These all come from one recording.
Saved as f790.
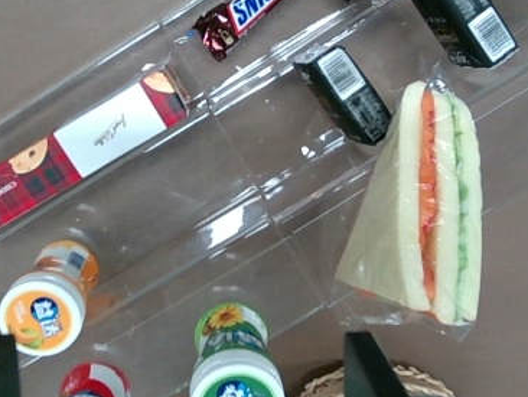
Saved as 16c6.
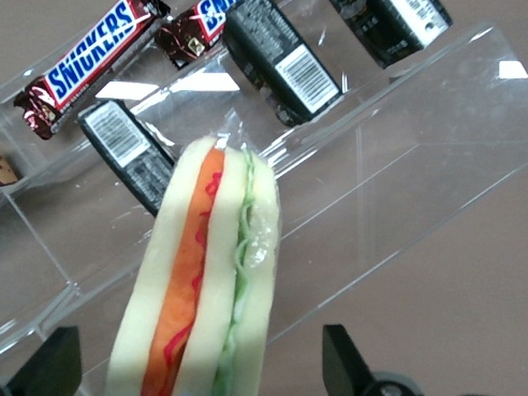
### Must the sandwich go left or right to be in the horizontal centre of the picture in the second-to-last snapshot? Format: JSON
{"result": "left"}

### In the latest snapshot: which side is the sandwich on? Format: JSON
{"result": "left"}

